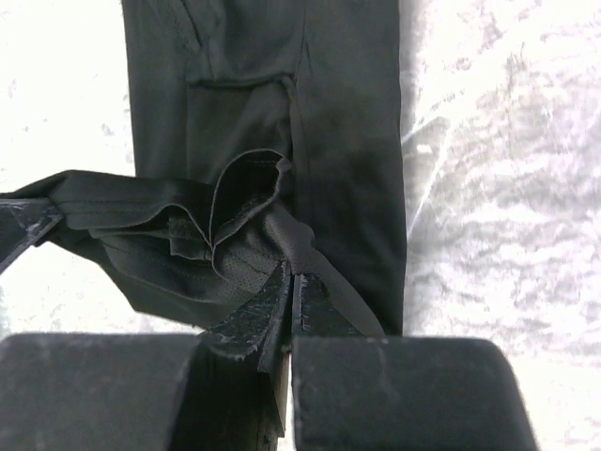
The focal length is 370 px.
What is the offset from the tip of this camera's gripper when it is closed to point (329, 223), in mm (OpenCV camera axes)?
(19, -19, 90)

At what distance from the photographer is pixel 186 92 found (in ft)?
0.86

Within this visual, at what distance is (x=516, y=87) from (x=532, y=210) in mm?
70

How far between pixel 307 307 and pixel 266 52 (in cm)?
18.7

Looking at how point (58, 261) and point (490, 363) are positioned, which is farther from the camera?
point (58, 261)

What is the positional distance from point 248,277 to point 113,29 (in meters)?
0.24

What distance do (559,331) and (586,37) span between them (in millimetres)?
166

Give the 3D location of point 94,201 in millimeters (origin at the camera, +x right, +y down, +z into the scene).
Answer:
(-105, -11, 180)

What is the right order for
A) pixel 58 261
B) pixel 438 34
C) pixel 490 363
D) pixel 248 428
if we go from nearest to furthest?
pixel 490 363 < pixel 248 428 < pixel 438 34 < pixel 58 261

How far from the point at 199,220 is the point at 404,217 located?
12.5 cm

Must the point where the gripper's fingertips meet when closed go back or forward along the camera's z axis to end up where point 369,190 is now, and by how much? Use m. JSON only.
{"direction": "forward", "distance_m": 0.077}

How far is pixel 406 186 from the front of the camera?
234 mm

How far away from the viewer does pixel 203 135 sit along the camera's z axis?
26.8 centimetres

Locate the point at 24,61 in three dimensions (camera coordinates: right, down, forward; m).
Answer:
(-0.239, -0.137, 0.308)

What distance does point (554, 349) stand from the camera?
0.23 m

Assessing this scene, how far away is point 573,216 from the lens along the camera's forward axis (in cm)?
20.8

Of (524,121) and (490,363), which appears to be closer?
(490,363)

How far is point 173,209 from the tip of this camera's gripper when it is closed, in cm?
6.4

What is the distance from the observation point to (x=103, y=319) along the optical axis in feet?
1.16

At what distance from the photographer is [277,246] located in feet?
0.49

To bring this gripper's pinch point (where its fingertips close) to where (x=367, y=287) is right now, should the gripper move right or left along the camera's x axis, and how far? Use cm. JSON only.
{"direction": "right", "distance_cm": 4.3}

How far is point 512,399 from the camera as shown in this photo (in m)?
0.03

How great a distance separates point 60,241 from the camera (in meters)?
0.20

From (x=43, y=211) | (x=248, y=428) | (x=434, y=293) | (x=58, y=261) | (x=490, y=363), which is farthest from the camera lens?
(x=58, y=261)

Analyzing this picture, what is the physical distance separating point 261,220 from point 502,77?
15.8 centimetres

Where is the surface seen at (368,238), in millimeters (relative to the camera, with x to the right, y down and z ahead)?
(38, 9, 231)
